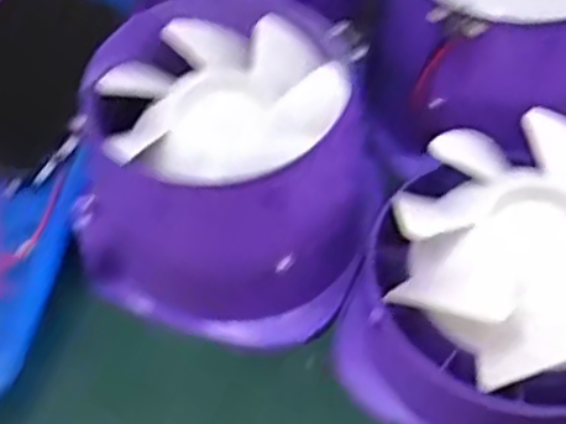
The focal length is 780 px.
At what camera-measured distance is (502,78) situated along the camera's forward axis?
0.372 meters

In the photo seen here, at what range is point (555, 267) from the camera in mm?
303

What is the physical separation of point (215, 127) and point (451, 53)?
0.117 metres

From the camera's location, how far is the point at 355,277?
1.136 feet

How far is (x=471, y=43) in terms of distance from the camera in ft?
1.179

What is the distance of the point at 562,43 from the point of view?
1.180 ft

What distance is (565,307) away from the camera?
0.291m

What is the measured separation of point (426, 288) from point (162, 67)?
15.3 centimetres

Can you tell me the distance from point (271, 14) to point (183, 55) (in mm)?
45

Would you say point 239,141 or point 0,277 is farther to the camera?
point 0,277

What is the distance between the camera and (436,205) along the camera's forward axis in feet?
1.089

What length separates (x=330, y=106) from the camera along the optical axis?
331 mm

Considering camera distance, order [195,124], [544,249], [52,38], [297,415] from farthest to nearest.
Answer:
[52,38] > [297,415] > [195,124] > [544,249]

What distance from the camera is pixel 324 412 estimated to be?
1.215 feet

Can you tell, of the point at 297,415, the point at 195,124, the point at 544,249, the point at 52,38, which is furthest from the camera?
the point at 52,38

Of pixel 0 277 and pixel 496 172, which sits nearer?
pixel 496 172

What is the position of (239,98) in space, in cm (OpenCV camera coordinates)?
(-2.0, -5.1, 35.2)

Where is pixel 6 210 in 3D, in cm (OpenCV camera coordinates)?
(-14.2, -0.1, 40.0)

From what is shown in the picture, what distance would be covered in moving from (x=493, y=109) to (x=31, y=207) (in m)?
0.236

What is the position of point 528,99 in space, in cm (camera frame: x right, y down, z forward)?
(11.6, -5.3, 37.7)

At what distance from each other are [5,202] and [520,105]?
262 mm

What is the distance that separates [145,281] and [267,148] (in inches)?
3.63
